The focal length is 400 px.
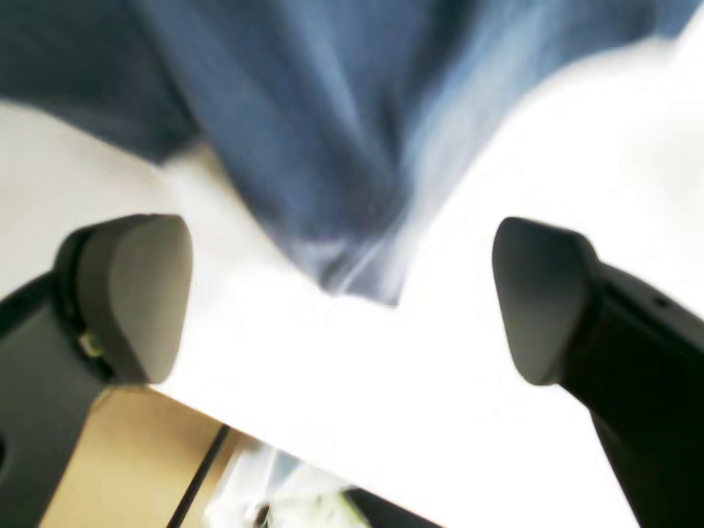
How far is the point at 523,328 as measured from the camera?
0.08m

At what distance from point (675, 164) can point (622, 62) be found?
0.04m

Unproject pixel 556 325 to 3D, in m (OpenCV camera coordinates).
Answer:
(0.036, 0.011, 0.073)

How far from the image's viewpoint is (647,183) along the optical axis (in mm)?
158

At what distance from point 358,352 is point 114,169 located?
13.1 cm

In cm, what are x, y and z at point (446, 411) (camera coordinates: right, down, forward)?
(4.4, 6.8, 18.7)

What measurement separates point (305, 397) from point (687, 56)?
202mm

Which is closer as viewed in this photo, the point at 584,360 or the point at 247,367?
the point at 584,360

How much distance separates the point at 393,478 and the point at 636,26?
0.21 meters

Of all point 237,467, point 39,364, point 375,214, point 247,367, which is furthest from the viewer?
point 237,467

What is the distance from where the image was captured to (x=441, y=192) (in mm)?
158

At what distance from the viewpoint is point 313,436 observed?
0.634 feet

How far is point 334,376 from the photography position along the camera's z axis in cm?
18.5

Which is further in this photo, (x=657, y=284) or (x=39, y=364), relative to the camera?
(x=657, y=284)

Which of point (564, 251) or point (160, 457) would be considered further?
point (160, 457)

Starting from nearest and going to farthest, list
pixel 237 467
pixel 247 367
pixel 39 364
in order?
pixel 39 364
pixel 247 367
pixel 237 467

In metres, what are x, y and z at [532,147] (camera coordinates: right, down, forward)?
(0.069, -0.045, 0.157)

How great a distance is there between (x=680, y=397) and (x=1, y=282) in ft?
0.80

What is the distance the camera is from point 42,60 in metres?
0.13

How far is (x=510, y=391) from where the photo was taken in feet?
0.60

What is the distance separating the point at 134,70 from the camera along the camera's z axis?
0.391 ft

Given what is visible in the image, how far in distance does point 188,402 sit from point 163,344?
128 millimetres

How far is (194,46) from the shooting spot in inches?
5.19
